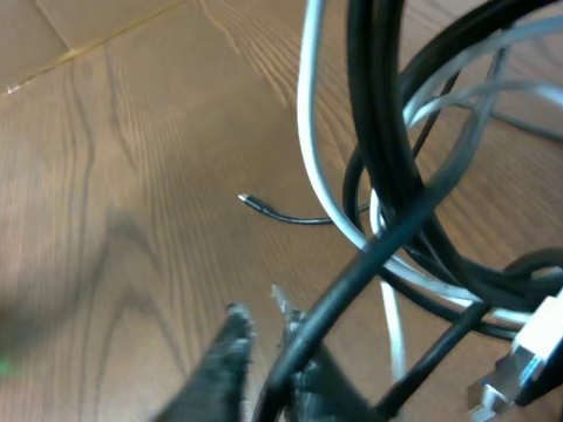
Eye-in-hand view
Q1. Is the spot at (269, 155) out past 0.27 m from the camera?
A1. yep

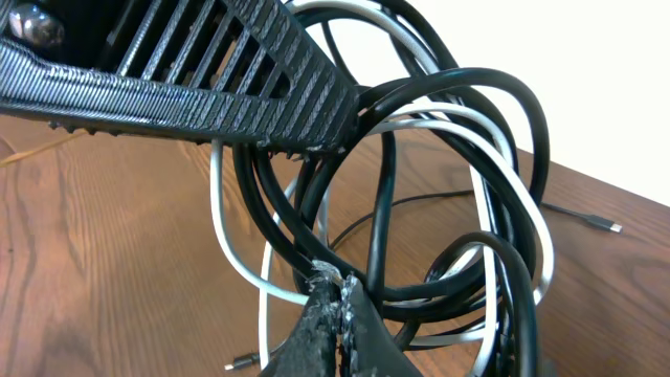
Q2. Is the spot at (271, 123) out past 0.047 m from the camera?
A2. yep

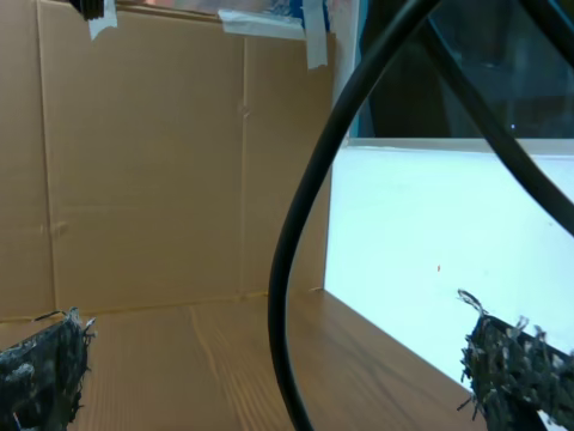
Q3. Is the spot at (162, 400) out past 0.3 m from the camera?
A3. yep

